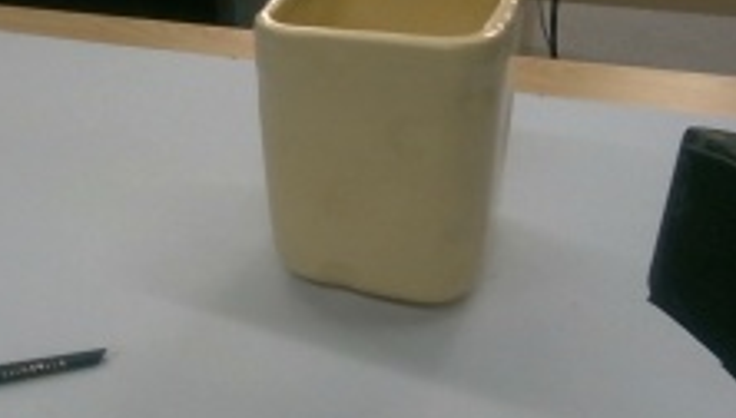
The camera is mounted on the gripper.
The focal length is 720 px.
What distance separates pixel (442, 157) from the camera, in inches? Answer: 9.5 in
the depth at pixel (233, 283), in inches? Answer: 11.5 in
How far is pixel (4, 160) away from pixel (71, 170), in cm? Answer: 4.5 cm
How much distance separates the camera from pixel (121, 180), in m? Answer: 0.358 m
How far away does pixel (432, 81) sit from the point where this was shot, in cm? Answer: 22.7 cm
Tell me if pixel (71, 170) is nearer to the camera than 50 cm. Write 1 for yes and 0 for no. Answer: 1
